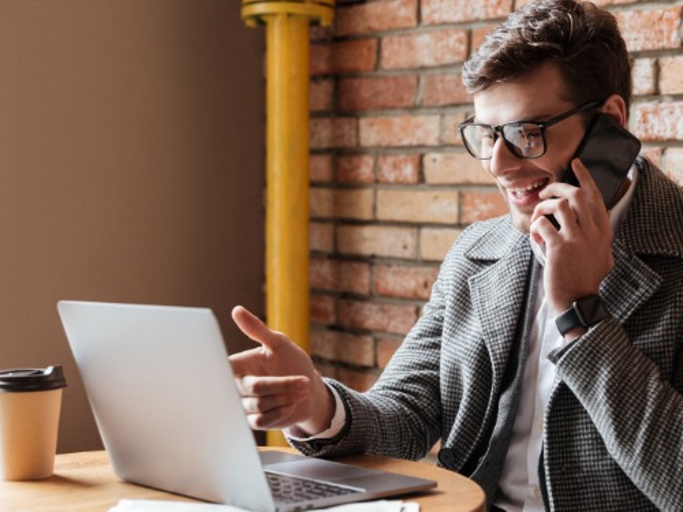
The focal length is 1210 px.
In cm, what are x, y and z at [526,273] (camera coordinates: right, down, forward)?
(28, 3, 185)

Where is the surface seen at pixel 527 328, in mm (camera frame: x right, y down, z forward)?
(280, 109, 1810)

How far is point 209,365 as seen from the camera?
1.33m

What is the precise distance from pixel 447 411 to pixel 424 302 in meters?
0.76

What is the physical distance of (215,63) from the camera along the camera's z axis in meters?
2.82

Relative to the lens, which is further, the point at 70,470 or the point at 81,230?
the point at 81,230

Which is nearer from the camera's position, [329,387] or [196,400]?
[196,400]

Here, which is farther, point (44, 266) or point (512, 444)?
point (44, 266)

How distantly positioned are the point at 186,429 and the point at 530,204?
2.02ft

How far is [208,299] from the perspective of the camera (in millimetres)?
2857

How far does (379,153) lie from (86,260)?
0.68 metres

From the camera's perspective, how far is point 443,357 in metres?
1.90

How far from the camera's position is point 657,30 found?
2.17m

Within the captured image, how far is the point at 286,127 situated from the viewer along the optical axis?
2718 millimetres

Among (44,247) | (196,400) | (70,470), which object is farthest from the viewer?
(44,247)

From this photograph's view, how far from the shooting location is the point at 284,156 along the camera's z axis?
2.73 metres

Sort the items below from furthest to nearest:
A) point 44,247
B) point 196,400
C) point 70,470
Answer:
point 44,247 → point 70,470 → point 196,400

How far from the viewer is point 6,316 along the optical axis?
2.46 meters

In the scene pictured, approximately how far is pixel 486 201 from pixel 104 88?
849 mm

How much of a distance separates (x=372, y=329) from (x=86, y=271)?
646 millimetres

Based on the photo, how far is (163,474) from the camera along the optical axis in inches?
58.8

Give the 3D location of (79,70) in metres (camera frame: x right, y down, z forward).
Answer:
(-0.54, -0.39, 2.56)

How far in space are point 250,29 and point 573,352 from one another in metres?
1.58
